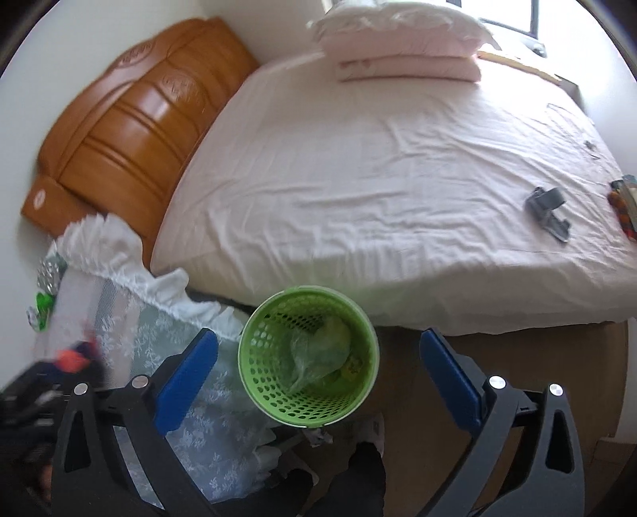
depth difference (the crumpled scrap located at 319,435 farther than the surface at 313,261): 10.3 inches
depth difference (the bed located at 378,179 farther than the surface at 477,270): 6.5 inches
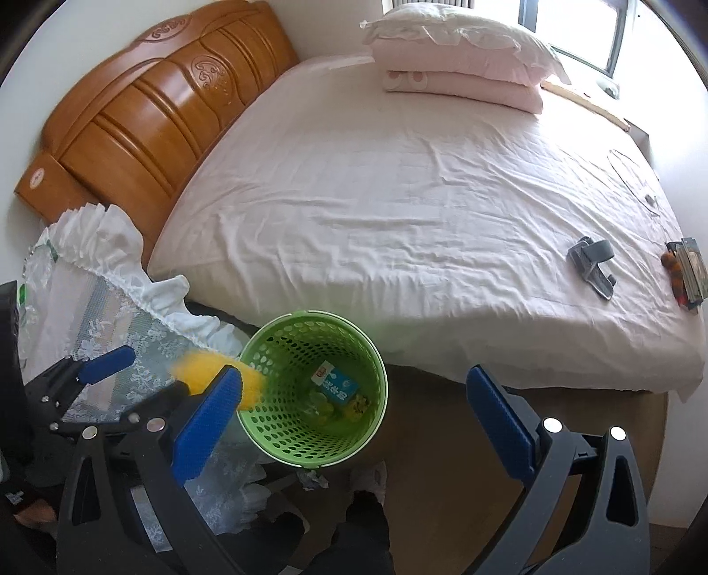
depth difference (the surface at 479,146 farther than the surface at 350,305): 5.8 inches
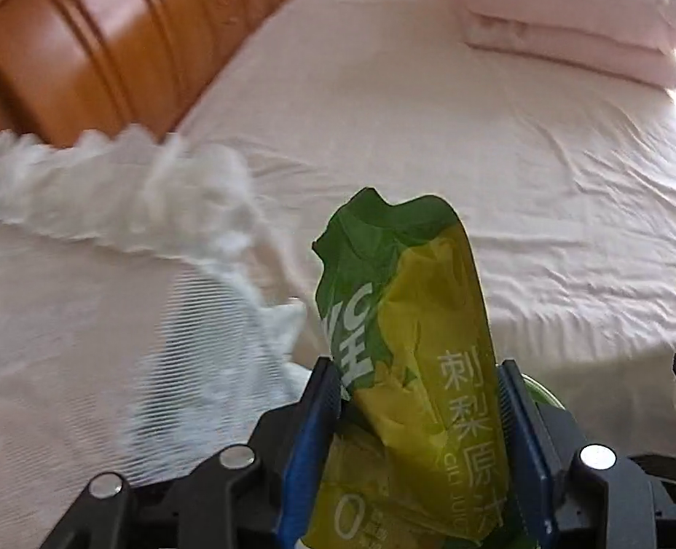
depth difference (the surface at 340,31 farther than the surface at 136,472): 34.9 inches
